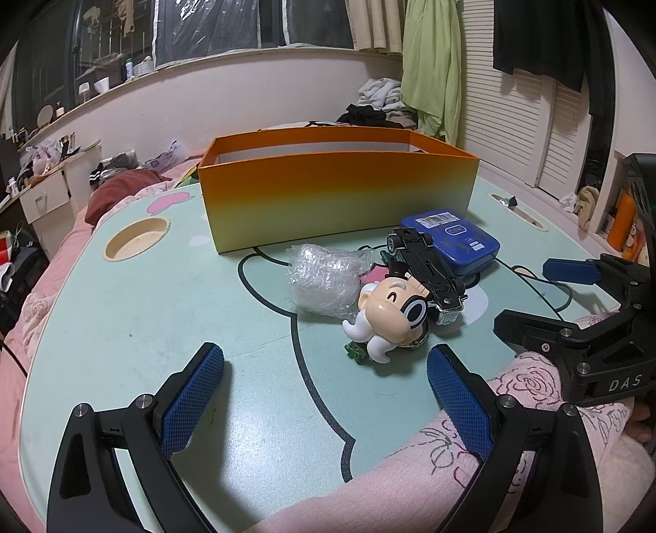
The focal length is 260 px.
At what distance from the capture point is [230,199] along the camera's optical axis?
0.162 m

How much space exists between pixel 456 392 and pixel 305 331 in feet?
0.290

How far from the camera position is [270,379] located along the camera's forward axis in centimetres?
12.0

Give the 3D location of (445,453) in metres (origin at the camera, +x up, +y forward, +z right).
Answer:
(-0.064, 0.065, 0.041)

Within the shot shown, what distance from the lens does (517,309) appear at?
0.152m

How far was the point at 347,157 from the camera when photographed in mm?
169

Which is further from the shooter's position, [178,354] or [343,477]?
[178,354]

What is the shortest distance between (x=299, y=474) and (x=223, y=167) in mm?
173

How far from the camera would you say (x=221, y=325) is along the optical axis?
145 millimetres

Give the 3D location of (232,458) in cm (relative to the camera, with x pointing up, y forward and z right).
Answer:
(-8.5, 8.5, -4.2)

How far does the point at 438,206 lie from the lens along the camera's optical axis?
22.4 centimetres

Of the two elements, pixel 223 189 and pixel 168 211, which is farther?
pixel 168 211

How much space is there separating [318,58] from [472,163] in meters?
1.399

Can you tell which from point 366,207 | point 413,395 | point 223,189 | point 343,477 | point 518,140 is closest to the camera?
point 343,477

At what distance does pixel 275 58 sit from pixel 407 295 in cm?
145.2

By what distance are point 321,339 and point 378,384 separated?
41mm

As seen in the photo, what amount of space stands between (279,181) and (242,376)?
12.4 cm

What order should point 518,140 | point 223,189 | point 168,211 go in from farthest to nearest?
point 518,140 → point 168,211 → point 223,189

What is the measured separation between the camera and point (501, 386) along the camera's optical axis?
0.088 m

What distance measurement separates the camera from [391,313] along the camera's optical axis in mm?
111

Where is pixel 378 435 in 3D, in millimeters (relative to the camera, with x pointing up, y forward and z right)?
(-76, 96, 23)

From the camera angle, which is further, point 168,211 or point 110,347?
point 168,211

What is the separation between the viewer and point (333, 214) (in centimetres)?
20.1
